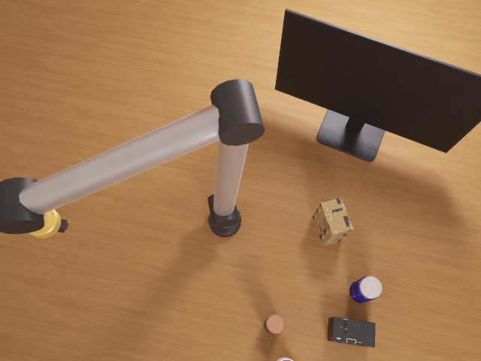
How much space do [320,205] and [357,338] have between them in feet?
1.292

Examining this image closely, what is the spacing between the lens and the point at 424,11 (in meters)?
1.713

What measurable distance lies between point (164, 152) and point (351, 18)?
127.6 cm

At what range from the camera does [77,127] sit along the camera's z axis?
153.0 centimetres

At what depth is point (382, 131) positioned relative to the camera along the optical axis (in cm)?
150.6

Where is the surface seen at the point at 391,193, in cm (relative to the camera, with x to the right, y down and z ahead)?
(52.0, 4.5, 143.2)

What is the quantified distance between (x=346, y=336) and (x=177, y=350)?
502 mm

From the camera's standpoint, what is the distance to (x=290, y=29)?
1169 mm

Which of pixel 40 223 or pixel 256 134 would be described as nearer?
pixel 256 134

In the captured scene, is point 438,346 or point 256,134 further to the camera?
point 438,346

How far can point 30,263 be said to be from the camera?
4.439 ft

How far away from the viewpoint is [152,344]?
1.264 meters

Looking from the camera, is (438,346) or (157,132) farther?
(438,346)

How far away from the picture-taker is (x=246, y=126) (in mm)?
710

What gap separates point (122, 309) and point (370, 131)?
3.412ft

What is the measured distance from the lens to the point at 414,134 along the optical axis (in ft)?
4.458

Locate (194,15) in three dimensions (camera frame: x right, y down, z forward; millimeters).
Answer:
(-190, -677, 1712)
